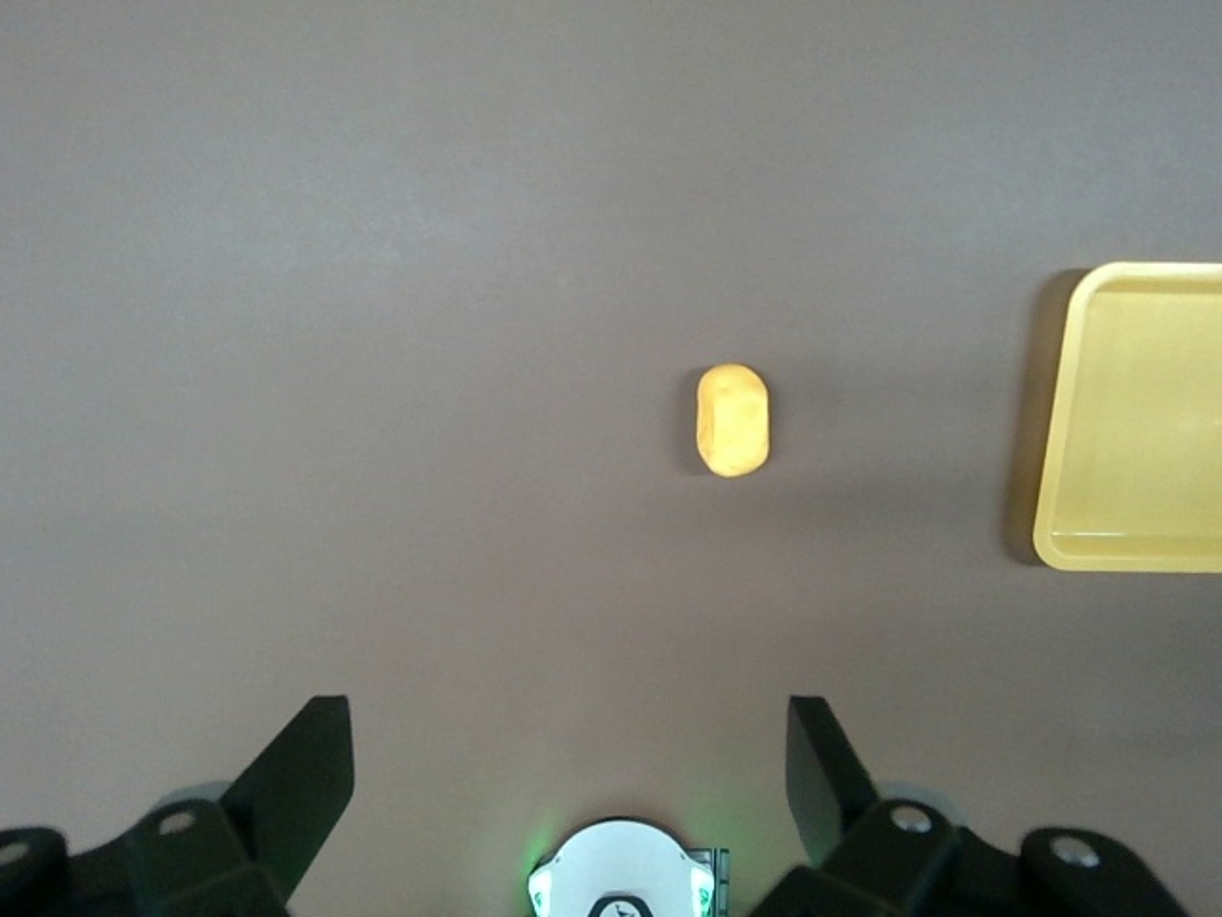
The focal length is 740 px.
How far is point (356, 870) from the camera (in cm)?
76.6
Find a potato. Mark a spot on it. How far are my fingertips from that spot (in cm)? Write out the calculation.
Where the fingertips would meet: at (570, 746), depth: about 16.4 cm
Potato: at (734, 421), depth: about 59.8 cm
Forward = object depth - fingertip depth = 59.8 - 16.4 = 43.4 cm
Right of the fingertips: about 10.5 cm
Down from the fingertips: about -9.9 cm
Total distance = sqrt(forward^2 + right^2 + down^2) = sqrt(43.4^2 + 10.5^2 + (-9.9)^2) = 45.7 cm
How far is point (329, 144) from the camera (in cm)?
59.8
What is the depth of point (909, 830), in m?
0.102
